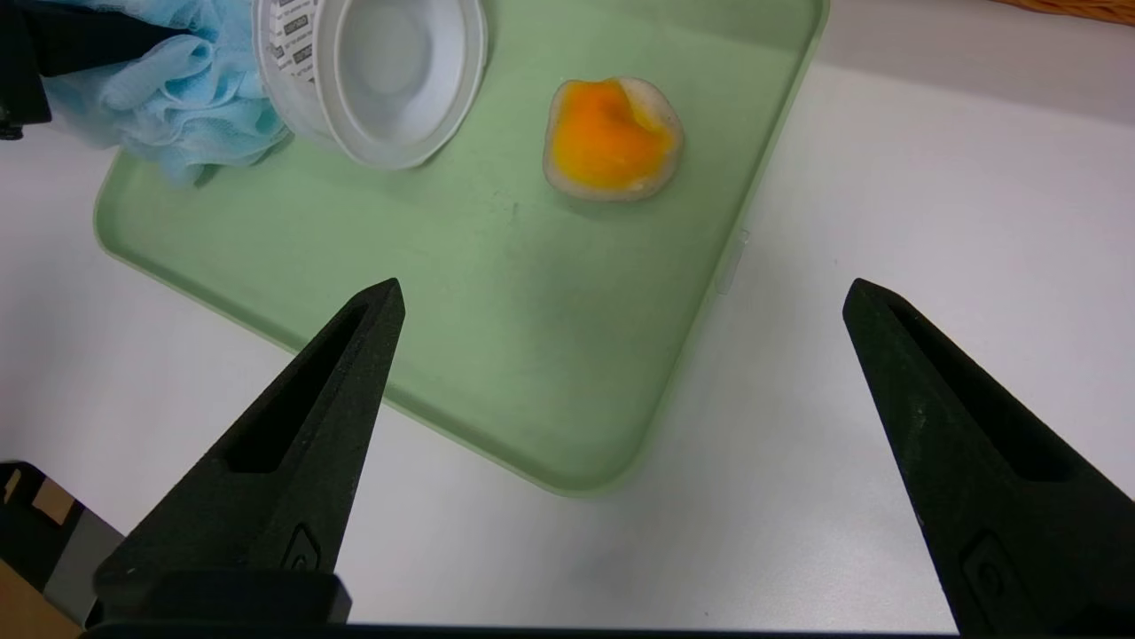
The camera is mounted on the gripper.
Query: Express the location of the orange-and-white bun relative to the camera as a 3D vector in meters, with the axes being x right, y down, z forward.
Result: (0.017, -0.075, 0.240)
